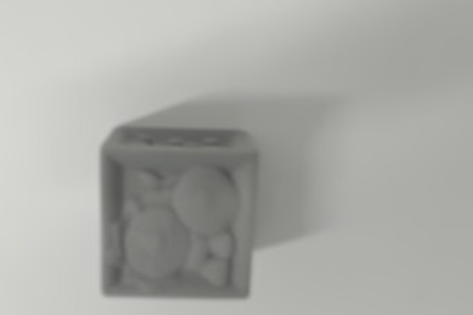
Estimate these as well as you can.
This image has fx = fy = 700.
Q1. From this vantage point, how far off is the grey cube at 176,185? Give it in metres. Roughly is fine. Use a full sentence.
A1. The range from the camera to the grey cube at 176,185 is 0.24 m.

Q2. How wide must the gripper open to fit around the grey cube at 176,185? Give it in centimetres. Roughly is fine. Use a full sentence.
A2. The grey cube at 176,185 is roughly 5 cm across.

